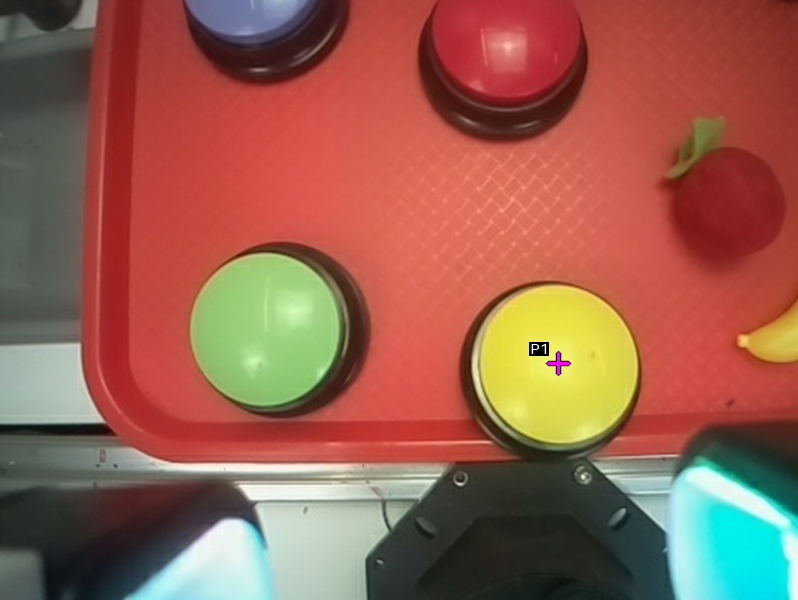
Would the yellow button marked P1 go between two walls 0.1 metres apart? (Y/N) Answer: Y.
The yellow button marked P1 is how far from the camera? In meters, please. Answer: 0.242
